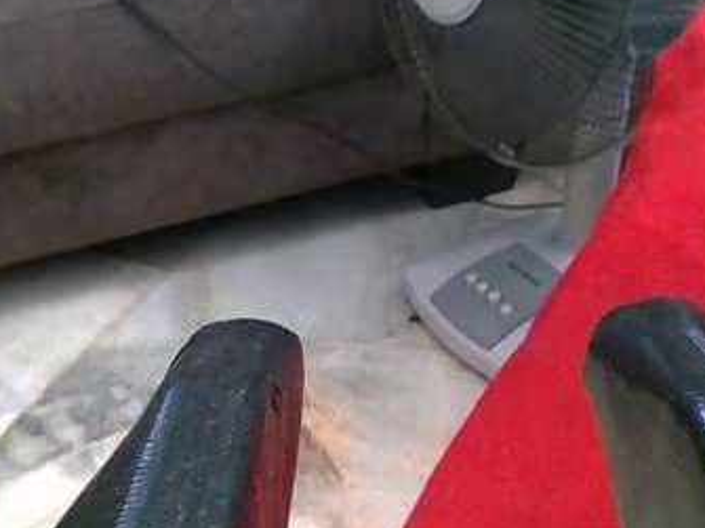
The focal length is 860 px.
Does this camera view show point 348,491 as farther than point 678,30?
Yes

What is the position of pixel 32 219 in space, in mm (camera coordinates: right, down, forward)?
(-309, -42, 839)

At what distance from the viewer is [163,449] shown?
6.8cm

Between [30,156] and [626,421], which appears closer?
[626,421]

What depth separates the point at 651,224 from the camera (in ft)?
1.21

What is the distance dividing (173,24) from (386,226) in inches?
14.37

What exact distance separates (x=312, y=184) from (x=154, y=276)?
0.20 m

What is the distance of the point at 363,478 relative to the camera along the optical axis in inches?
28.46

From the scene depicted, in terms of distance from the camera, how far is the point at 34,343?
87.7cm

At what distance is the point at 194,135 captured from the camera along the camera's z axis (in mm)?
842

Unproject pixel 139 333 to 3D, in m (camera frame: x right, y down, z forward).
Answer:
(-0.218, 0.072, 0.881)

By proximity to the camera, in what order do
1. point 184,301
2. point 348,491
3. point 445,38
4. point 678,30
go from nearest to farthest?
1. point 678,30
2. point 445,38
3. point 348,491
4. point 184,301

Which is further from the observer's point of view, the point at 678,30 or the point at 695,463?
the point at 678,30

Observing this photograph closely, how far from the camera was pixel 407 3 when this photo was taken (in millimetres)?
655

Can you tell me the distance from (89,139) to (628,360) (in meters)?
0.78

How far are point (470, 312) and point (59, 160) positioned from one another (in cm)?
41.3

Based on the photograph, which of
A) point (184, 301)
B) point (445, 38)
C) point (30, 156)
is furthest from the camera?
point (184, 301)

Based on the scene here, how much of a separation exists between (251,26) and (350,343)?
31.6 centimetres

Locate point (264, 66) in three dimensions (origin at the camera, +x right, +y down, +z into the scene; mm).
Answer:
(-82, -184, 806)

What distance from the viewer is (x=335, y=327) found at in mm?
875

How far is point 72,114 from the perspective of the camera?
77.4 cm

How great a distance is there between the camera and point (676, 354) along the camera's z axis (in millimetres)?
83

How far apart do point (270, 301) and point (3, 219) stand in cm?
27.2
